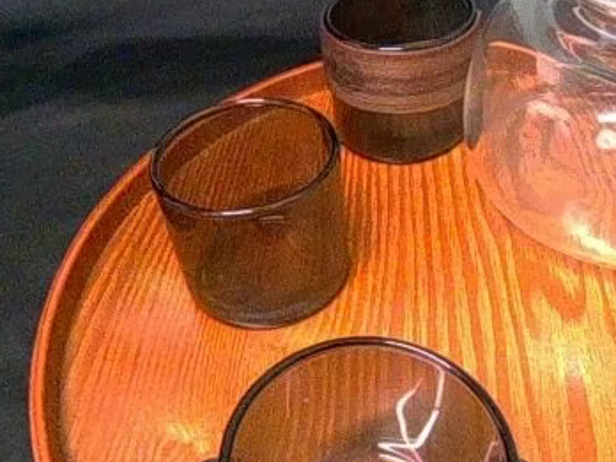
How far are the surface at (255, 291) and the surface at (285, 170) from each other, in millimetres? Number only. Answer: 56
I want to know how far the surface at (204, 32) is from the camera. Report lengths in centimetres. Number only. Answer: 45
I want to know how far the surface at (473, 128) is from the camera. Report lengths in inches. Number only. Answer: 11
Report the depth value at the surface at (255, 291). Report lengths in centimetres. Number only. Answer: 25
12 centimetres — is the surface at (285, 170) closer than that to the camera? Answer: No.
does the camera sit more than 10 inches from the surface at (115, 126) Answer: Yes.
